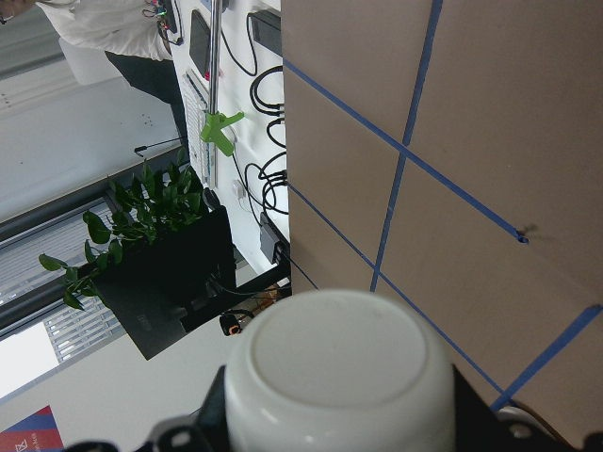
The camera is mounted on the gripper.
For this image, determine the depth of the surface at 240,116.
1.001 m
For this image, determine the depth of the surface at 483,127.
0.393 m
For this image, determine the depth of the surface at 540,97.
0.336 m
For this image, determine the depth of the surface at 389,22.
0.425 m
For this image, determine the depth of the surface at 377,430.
0.095 m
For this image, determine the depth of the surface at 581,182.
0.341 m
